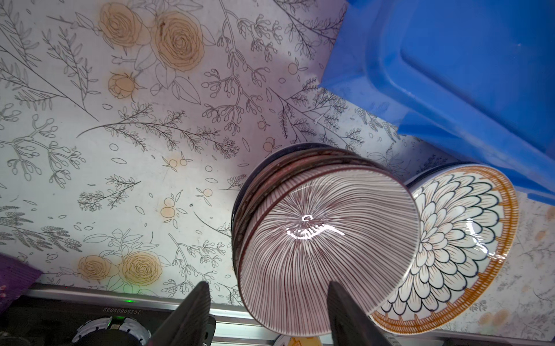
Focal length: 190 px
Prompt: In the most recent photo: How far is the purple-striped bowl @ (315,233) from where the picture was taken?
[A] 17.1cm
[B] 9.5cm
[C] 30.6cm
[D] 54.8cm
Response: A

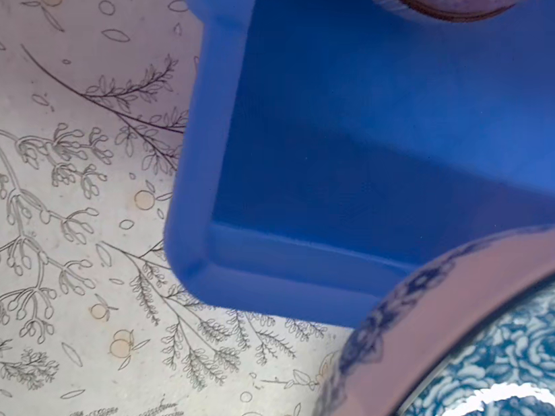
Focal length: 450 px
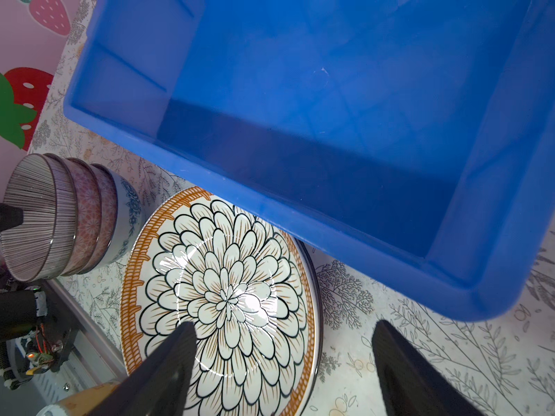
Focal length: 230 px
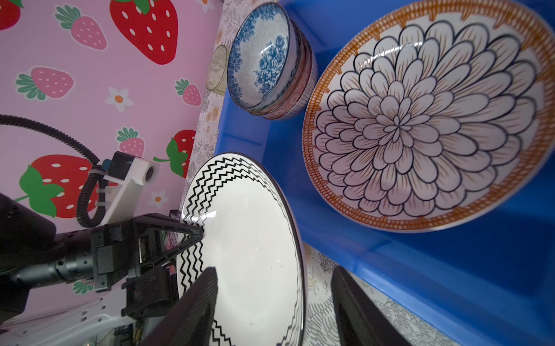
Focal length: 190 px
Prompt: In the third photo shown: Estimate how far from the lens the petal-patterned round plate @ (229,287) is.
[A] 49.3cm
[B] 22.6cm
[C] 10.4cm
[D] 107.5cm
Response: B

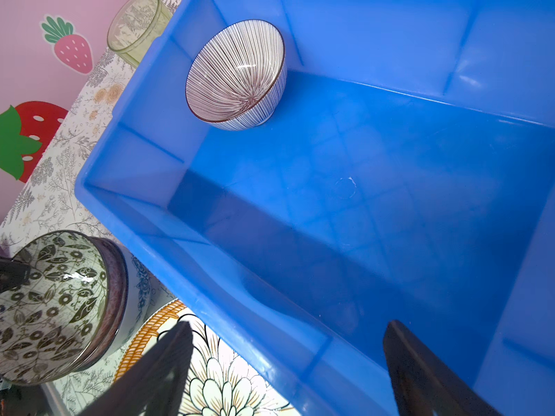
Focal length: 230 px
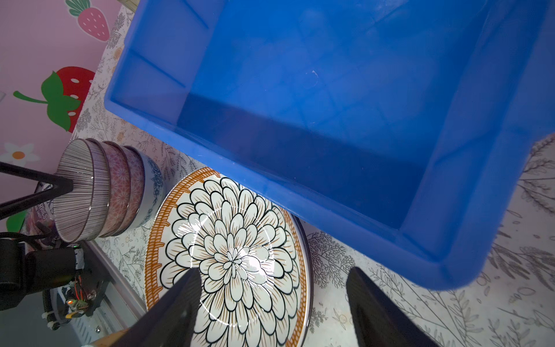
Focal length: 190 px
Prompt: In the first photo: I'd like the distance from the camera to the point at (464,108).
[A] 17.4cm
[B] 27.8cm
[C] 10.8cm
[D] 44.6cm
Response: C

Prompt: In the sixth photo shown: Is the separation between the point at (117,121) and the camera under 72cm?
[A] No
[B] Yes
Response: B

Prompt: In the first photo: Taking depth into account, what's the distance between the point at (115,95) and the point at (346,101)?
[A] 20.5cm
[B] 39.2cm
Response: A

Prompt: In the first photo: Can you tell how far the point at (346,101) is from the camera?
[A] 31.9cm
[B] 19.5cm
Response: B

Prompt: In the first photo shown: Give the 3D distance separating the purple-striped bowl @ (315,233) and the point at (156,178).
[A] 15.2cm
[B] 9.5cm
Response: A

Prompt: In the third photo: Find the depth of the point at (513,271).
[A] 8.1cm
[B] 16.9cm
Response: A

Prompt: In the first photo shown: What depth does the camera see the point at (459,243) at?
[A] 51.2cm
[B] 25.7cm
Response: B

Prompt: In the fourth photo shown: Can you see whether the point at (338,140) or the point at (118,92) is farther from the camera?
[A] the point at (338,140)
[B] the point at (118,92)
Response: B

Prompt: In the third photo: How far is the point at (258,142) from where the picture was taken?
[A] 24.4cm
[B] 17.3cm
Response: A

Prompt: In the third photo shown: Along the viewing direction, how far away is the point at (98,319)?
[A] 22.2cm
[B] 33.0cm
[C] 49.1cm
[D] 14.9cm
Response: B

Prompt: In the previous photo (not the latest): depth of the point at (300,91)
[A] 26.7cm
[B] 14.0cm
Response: A

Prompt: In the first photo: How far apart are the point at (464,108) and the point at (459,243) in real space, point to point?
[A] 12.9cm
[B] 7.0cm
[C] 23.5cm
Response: C

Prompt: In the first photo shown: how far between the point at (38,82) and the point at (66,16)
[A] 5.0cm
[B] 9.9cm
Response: A

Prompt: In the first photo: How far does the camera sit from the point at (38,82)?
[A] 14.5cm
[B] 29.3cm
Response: A

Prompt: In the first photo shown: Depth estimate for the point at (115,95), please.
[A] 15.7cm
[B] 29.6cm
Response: A

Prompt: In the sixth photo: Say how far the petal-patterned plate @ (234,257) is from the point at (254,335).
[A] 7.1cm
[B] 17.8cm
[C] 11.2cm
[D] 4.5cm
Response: A

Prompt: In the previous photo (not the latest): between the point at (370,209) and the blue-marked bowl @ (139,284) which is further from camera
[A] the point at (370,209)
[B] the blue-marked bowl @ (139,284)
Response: B

